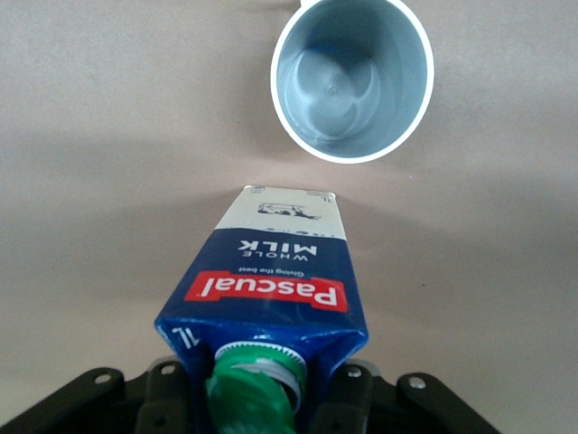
Identify the one closer to the camera: the spot at pixel (139, 400) or the spot at pixel (447, 118). -> the spot at pixel (139, 400)
How much further from the lens than the cup located at (352, 79) is the spot at pixel (394, 318)? Report lengths in inches. -> around 2.5 inches
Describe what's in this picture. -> A blue and white Pascual carton with a green cap is held in a black gripper, with an empty white cup on a plain light surface beyond it.
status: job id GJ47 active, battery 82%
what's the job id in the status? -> Job id GJ47
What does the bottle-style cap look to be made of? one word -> Plastic
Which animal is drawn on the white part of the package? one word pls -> Cow
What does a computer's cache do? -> It keeps frequently used data close at hand so it can be accessed faster.
